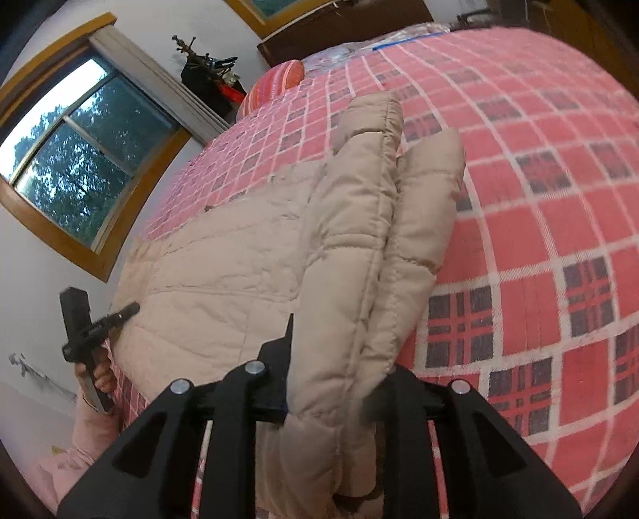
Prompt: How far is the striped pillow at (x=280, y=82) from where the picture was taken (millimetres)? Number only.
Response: 1122

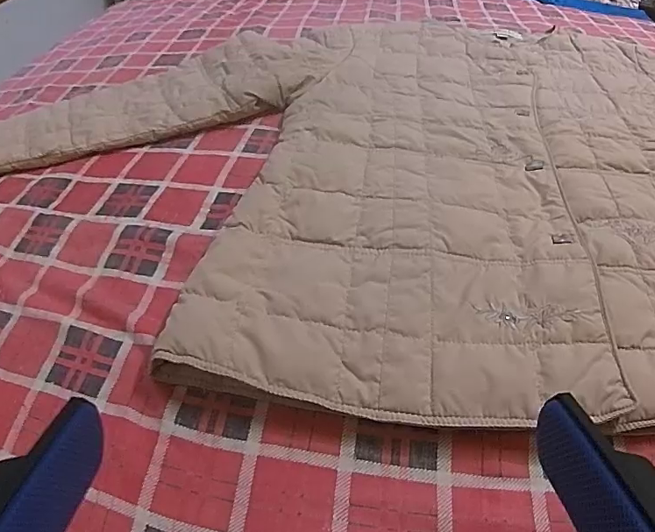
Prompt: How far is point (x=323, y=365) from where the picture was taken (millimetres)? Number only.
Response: 260

